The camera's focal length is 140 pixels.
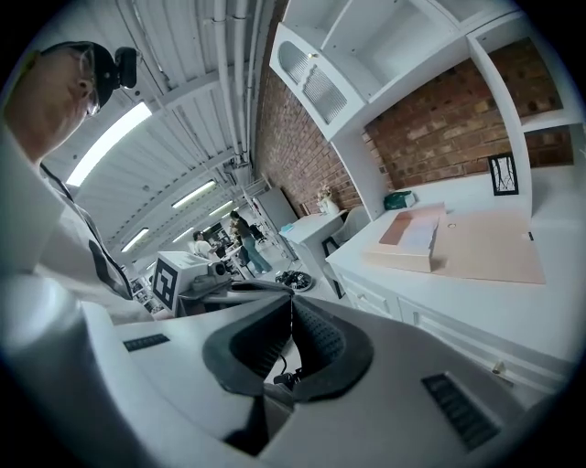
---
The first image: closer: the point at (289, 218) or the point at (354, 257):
point at (354, 257)
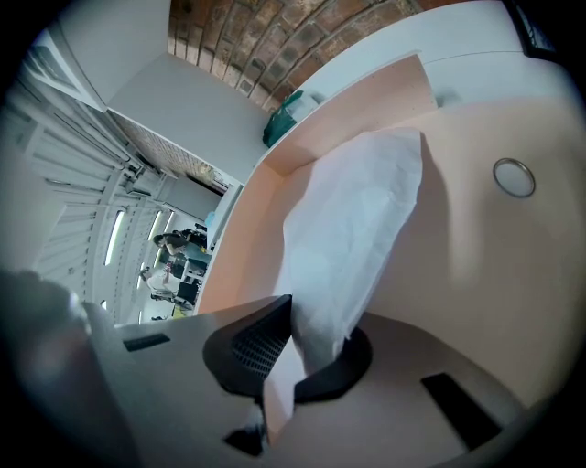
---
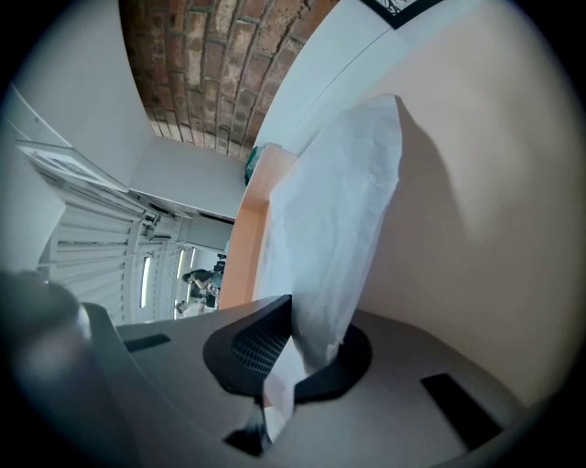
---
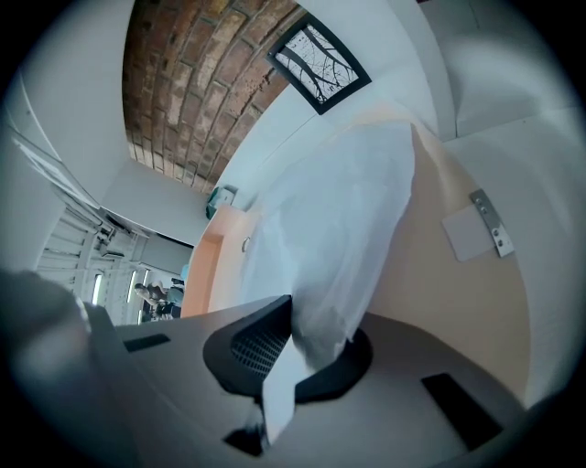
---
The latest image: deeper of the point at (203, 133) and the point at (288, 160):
point at (203, 133)
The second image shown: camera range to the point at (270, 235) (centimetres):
15
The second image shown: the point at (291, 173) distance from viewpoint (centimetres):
18
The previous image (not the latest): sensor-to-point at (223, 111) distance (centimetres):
35
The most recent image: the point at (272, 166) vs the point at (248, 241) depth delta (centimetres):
8
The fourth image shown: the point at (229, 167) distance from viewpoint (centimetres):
41
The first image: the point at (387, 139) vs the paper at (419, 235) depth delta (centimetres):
23
